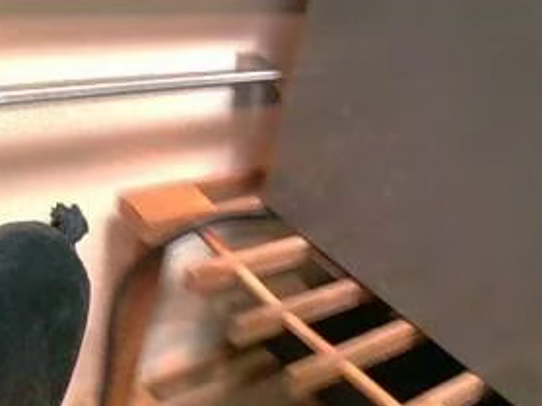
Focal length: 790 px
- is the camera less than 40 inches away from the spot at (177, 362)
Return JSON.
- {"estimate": true}
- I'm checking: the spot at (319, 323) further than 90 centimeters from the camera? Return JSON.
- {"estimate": false}
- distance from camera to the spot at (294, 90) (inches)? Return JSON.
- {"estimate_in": 18.2}
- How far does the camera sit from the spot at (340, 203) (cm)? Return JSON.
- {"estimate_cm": 45.0}
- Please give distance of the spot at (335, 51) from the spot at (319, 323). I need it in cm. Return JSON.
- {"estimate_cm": 15.2}
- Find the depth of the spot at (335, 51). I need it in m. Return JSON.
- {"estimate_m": 0.433}
